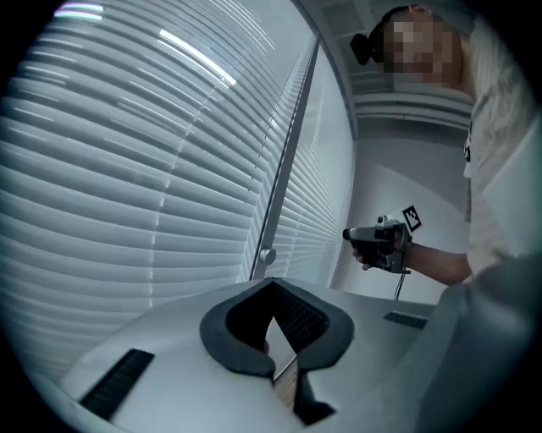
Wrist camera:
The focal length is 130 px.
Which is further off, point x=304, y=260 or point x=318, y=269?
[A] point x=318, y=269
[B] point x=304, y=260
[A] point x=318, y=269
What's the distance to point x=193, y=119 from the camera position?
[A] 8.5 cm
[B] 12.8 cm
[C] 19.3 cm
[B] 12.8 cm
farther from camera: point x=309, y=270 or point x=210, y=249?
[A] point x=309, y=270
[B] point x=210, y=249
[A] point x=309, y=270
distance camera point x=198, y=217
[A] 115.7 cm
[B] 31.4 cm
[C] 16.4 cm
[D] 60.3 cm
[C] 16.4 cm
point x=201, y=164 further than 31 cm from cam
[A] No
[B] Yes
[A] No
